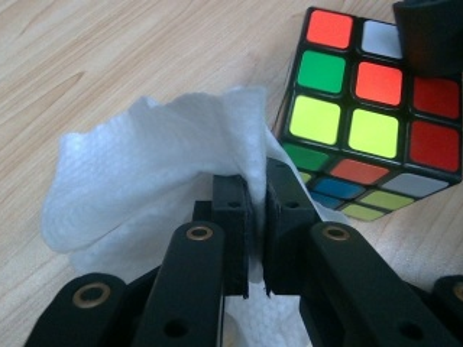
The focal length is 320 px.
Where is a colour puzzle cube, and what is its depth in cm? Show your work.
Position in the image: (372, 117)
Edge pixels: (285, 99), (461, 143)
Size in pixels = √((461 − 285)² + (143 − 99)²) = 181 px
Real size ≈ 5.5 cm
Depth = focal length × real size / size in pixels = 320 × 5.5 / 181 = 9.7 cm
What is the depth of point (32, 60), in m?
0.172
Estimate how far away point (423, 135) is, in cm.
9.5
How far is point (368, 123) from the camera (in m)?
0.097
